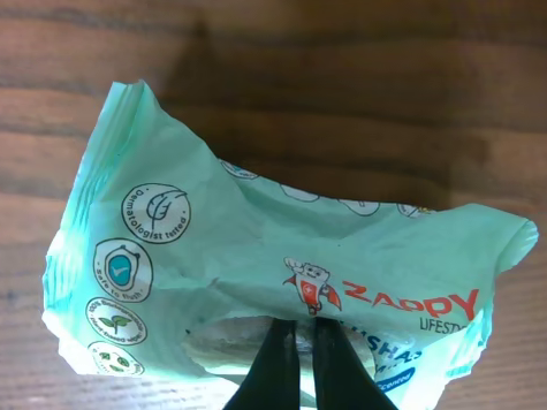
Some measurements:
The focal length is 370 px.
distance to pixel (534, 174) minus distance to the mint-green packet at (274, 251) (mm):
22
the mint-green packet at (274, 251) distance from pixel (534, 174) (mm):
87
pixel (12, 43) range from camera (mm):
101
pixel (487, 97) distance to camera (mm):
107
